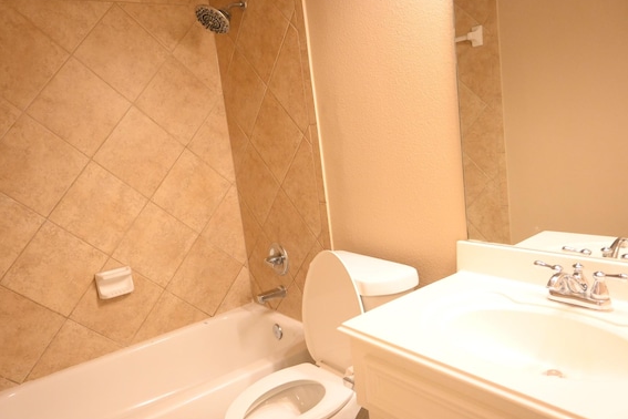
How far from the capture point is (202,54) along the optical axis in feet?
7.47

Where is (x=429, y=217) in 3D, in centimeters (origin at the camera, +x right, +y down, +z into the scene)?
(36, 3, 141)

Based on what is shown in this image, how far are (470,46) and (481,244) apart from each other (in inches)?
21.7

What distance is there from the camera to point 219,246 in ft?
7.88

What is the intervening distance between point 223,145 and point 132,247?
2.33 feet

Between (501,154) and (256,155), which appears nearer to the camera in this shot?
(501,154)

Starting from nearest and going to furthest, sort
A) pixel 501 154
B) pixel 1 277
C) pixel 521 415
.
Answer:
pixel 521 415 < pixel 501 154 < pixel 1 277

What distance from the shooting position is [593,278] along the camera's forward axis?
1.05m

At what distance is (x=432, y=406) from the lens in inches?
34.3

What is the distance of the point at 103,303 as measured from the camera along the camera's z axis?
6.79 feet

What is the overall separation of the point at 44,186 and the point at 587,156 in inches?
79.4

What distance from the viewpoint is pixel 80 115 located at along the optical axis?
1.97m

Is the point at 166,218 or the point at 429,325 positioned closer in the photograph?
the point at 429,325

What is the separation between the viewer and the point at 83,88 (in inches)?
77.8

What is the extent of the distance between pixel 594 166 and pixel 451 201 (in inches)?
15.1

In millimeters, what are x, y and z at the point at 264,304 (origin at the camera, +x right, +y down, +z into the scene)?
(-272, 514, 2385)

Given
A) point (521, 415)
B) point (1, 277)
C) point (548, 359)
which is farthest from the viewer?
point (1, 277)

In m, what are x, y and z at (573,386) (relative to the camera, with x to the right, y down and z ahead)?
(0.41, 0.28, 0.72)

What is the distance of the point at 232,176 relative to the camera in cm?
242

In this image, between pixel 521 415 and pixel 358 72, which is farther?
pixel 358 72

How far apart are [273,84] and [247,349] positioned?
136cm

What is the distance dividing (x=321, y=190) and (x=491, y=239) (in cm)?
75

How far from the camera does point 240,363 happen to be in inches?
91.1
